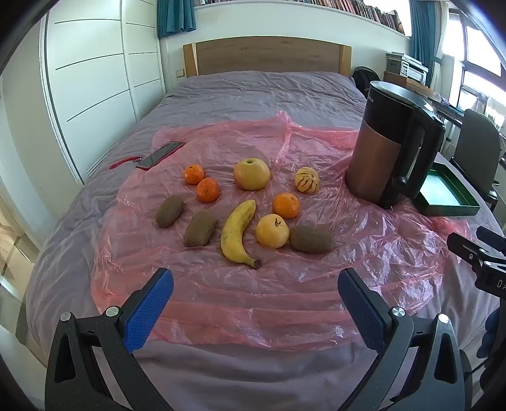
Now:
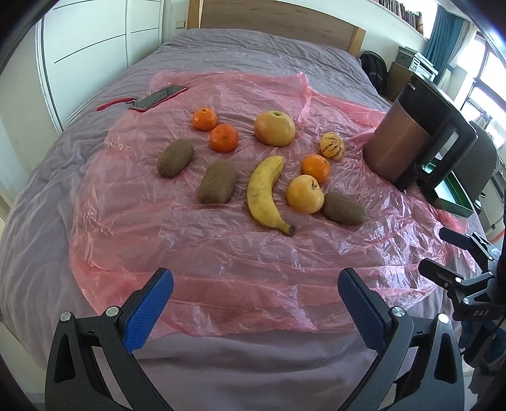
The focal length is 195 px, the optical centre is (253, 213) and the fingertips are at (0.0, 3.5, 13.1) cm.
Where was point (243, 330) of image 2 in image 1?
[206, 342]
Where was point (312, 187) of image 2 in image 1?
[275, 225]
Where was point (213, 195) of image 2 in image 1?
[193, 240]
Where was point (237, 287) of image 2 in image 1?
[203, 309]
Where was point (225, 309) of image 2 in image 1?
[194, 325]
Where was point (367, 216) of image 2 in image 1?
[339, 242]
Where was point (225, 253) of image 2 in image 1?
[197, 284]
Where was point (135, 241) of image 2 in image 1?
[137, 276]
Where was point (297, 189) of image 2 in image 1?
[261, 228]
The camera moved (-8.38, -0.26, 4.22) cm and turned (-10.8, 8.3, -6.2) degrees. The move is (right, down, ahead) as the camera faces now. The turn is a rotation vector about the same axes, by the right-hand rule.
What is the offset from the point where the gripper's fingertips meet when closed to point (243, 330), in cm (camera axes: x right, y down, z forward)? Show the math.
Match in image 1: (206, 342)
Lens distortion: too large to triangulate
Depth ≈ 15.1 cm
Right of the camera ≈ -0.9 cm
Down from the camera ≈ 10.4 cm
From the fingertips = (right, down, depth) - fingertips = (-0.9, 10.4, 15.1) - (0.0, 3.5, 13.1) = (-0.9, 6.9, 2.0) cm
Between the fingers? no
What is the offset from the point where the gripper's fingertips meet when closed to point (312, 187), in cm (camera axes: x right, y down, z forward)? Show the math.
Match in image 1: (275, 225)
Lens distortion: small
Corrected for the turn = (275, 225) rotated by (10.8, -8.3, 6.2) degrees = (247, 189)
Disparity in x = 247 - 312 = -65 px
Pixels from centre = 247 - 253 = -6 px
Depth = (focal length · move right - pixels from centre · move ahead) / disparity = (195 · (-8.38) - (-6) · 4.22) / (-65) = (-1634.1 - (-25.32)) / (-65) = -1608.78 / (-65) = 24.8 cm
Right of the camera ≈ 7.8 cm
Down from the camera ≈ -3.4 cm
From the fingertips = (right, down, depth) - fingertips = (7.8, -3.4, 24.8) - (0.0, 3.5, 13.1) = (7.8, -6.9, 11.7) cm
Between the fingers? no
